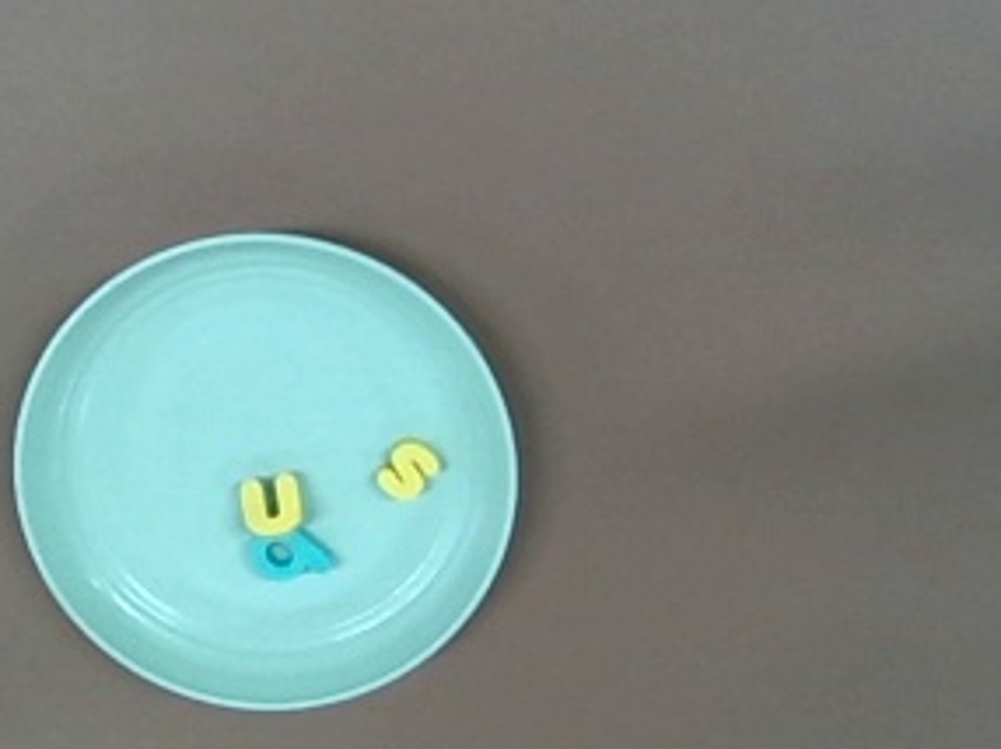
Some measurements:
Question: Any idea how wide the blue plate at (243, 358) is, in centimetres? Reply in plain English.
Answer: I'd estimate 20 cm.

